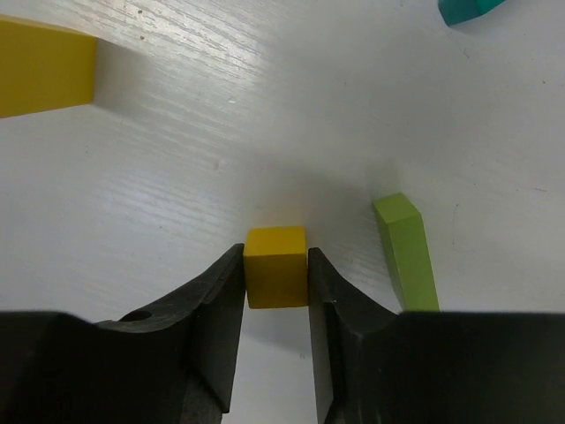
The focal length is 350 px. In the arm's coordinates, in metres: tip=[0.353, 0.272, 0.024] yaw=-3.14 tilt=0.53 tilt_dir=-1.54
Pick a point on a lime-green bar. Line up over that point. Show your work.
Lime-green bar: at (399, 218)
Spot straight below the gripper: (276, 253)
Error right in the picture: about 0.047 m
Error up in the picture: about 0.022 m
Picture right, in the arm's axes = (cos(yaw), sin(yaw)) = (cos(-3.14), sin(-3.14)) = (-1.000, -0.002)
Picture up, in the arm's axes = (-sin(yaw), cos(yaw)) = (0.002, -1.000)
Move = error right * picture right + error up * picture up = 0.047 * (-1.000, -0.002) + 0.022 * (0.002, -1.000) = (-0.047, -0.022) m
Target = tip + move = (0.353, 0.272) + (-0.047, -0.022) = (0.306, 0.250) m
Distance to move = sqrt((-0.047)^2 + (-0.022)^2) = 0.052 m
Lined up before the move (within 0.02 m)? 0.052 >= 0.02, so no
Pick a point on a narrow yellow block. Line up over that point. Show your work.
Narrow yellow block: at (48, 61)
Spot straight below the gripper: (276, 253)
Error right in the picture: about -0.067 m
Error up in the picture: about 0.075 m
Picture right, in the arm's axes = (cos(yaw), sin(yaw)) = (cos(-3.14), sin(-3.14)) = (-1.000, -0.002)
Picture up, in the arm's axes = (-sin(yaw), cos(yaw)) = (0.002, -1.000)
Move = error right * picture right + error up * picture up = -0.067 * (-1.000, -0.002) + 0.075 * (0.002, -1.000) = (0.067, -0.075) m
Target = tip + move = (0.353, 0.272) + (0.067, -0.075) = (0.420, 0.197) m
Distance to move = sqrt(0.067^2 + (-0.075)^2) = 0.101 m
Lined up before the move (within 0.02 m)? 0.101 >= 0.02, so no
